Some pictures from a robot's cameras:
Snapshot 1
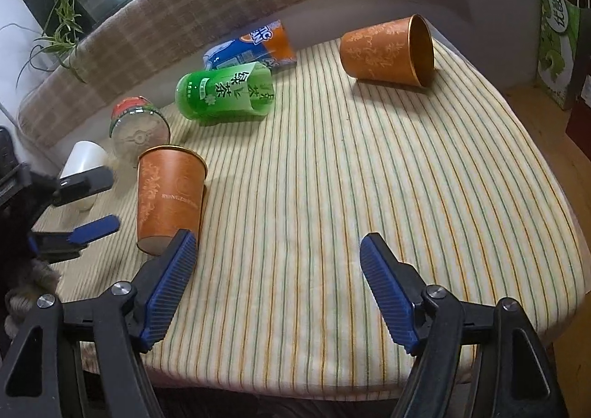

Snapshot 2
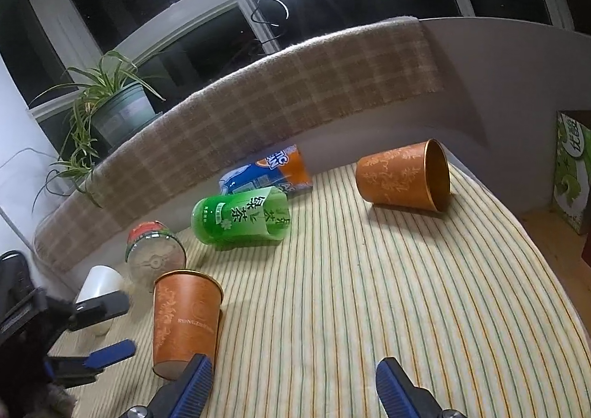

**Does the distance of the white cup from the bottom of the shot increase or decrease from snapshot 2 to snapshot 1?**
increase

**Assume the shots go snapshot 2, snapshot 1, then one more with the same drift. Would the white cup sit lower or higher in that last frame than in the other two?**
higher

